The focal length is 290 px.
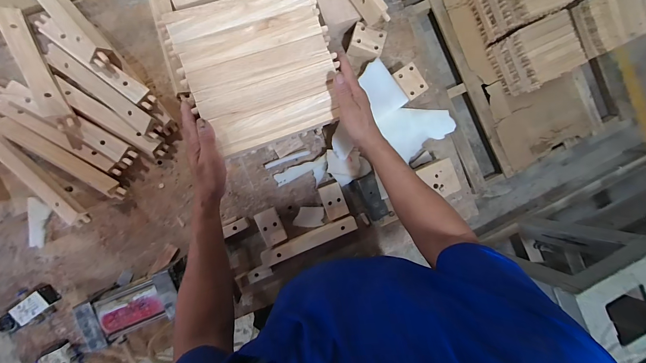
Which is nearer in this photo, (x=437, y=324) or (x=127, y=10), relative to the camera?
(x=437, y=324)

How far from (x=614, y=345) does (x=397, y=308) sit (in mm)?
1041

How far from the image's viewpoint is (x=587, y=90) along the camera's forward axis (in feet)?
4.929

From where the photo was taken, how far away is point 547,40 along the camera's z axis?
1.330 metres

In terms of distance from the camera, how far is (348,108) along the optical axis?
19.02 inches

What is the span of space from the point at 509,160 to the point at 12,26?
183.8cm

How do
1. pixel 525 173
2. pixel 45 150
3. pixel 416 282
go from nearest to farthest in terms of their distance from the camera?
pixel 416 282 → pixel 45 150 → pixel 525 173

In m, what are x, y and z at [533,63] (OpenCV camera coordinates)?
(0.938, -0.529, 1.291)

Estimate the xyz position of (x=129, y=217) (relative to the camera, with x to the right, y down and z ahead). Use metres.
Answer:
(-0.426, 0.079, 0.639)

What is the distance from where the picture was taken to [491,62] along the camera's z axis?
145.3 cm

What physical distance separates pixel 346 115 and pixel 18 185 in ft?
2.308

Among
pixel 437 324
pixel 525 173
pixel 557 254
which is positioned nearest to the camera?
pixel 437 324

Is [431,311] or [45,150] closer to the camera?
[431,311]

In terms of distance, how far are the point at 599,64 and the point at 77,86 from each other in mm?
2199

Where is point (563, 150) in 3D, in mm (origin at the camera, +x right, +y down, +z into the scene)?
(1282, -168, 1540)

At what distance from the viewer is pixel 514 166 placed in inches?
59.07

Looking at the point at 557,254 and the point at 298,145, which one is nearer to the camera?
the point at 298,145

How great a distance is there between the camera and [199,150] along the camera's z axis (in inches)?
18.50

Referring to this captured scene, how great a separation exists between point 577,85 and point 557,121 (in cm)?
20.1

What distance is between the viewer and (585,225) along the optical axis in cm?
125.6

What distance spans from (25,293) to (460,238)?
2.874 ft

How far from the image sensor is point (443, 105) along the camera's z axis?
1437mm

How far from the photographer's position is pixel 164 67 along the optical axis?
2.091 ft
